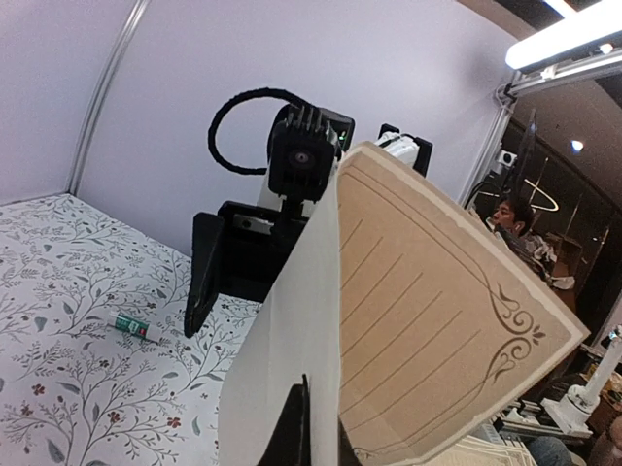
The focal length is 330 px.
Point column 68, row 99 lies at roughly 65.0 cm from the camera.
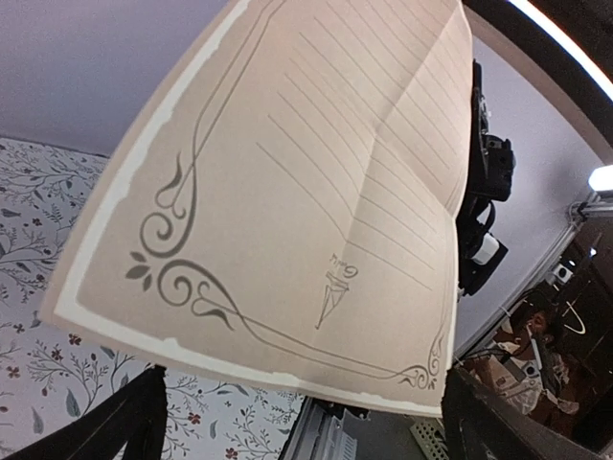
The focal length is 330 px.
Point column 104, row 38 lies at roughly 49.1 cm from the camera.
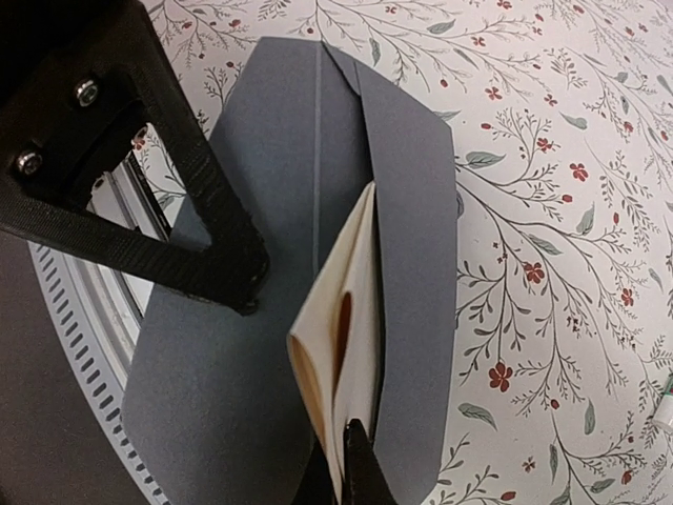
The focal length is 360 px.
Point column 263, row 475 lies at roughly 8.4 cm from the camera.
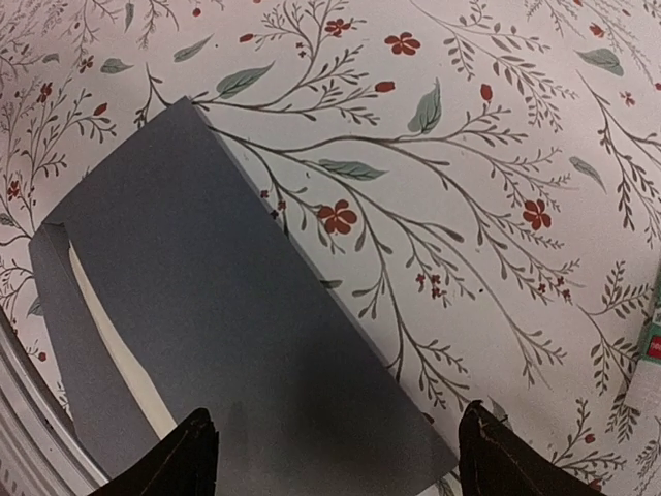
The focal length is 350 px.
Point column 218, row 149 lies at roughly 15.8 cm from the camera.
